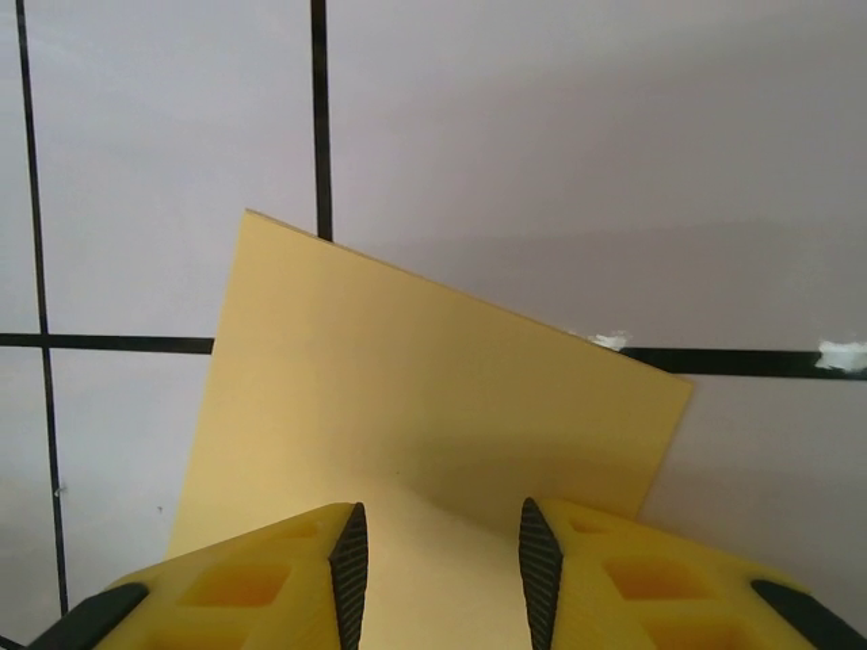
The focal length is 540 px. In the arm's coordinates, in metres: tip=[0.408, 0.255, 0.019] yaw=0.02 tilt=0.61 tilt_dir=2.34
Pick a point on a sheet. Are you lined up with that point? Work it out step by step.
Sheet: at (440, 569)
Spot straight below the gripper: (462, 513)
Offset right in the picture ≈ -0.005 m
Offset up in the picture ≈ -0.012 m
Picture right, in the arm's axes = (cos(yaw), sin(yaw)) = (cos(0.02), sin(0.02)) = (1.000, 0.020)
Picture up, in the arm's axes = (-sin(yaw), cos(yaw)) = (-0.020, 1.000)
Move = offset right * picture right + offset up * picture up = -0.005 * (1.000, 0.020) + (-0.012) * (-0.020, 1.000) = (-0.005, -0.012) m
Target = tip + move = (0.408, 0.255) + (-0.005, -0.012) = (0.403, 0.243) m
Distance to move = sqrt((-0.005)^2 + (-0.012)^2) = 0.013 m
Lined up (within 0.02 m)? 0.013 < 0.02, so yes
